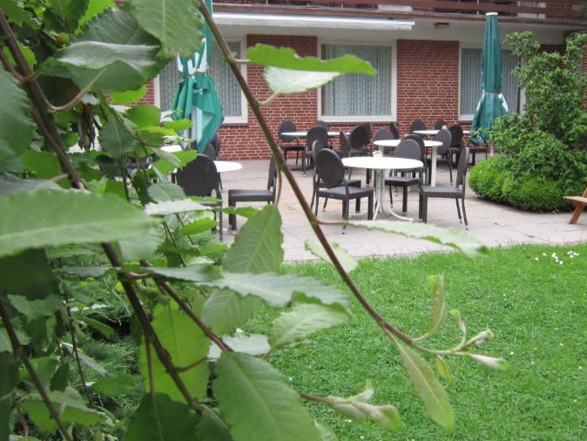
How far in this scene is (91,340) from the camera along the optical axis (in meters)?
3.54

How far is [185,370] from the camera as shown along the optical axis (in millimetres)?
474

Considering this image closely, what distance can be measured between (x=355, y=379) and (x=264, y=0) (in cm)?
1284

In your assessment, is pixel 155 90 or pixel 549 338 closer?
pixel 549 338

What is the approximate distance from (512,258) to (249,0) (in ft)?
34.4

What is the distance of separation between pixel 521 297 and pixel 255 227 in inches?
207

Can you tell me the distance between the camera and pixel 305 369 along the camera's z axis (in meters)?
4.23

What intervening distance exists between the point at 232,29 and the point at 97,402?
40.9 ft

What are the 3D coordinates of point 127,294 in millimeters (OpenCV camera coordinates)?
(-111, 49, 464)

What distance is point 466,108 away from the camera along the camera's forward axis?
17239 millimetres

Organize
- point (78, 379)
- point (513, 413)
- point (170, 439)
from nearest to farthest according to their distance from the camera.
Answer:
point (170, 439)
point (78, 379)
point (513, 413)

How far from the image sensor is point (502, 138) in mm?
9944

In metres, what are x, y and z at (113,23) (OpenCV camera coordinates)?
(-0.13, -0.14, 0.49)

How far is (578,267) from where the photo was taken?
6211 mm

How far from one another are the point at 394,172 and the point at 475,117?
6.62 feet

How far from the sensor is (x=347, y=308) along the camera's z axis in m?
0.38

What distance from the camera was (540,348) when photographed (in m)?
4.43

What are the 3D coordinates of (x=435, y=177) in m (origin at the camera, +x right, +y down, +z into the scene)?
(2.30, -0.70, 10.69)

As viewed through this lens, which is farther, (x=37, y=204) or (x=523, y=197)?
(x=523, y=197)

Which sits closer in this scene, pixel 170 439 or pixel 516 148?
pixel 170 439

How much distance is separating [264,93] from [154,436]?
12374mm

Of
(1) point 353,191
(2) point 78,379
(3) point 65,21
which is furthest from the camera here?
(1) point 353,191

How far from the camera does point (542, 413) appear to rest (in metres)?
3.57
